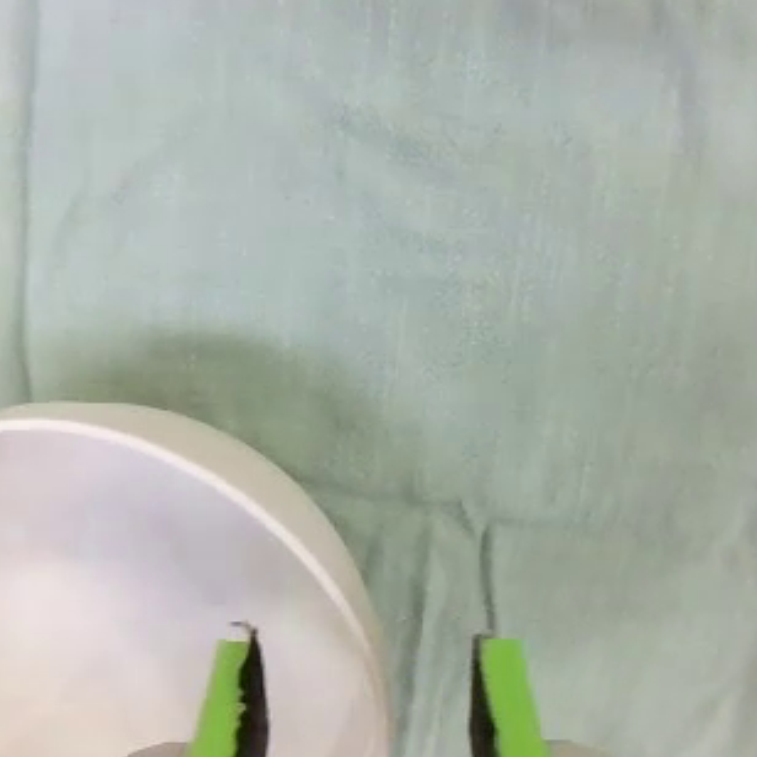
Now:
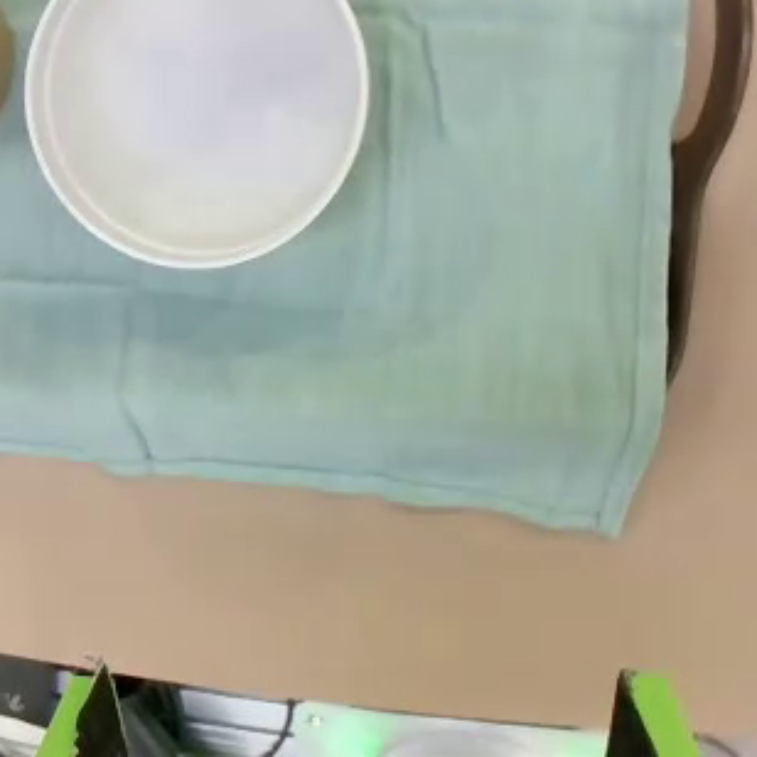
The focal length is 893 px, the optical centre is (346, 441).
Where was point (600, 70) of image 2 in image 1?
[742, 618]
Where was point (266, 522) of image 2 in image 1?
out of view
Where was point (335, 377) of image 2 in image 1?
out of view
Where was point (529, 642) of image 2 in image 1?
out of view
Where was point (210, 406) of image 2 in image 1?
out of view
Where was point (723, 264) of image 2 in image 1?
out of view
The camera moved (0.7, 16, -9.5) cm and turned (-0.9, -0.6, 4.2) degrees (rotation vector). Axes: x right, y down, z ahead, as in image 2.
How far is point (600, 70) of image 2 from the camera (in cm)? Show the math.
Same point in image 1: (742, 618)
Lens distortion: too large to triangulate
Depth by eye ≈ 28.3 cm
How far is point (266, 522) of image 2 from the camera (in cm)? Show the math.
Same point in image 1: out of view, so can't triangulate
Depth by eye ≈ 38.4 cm
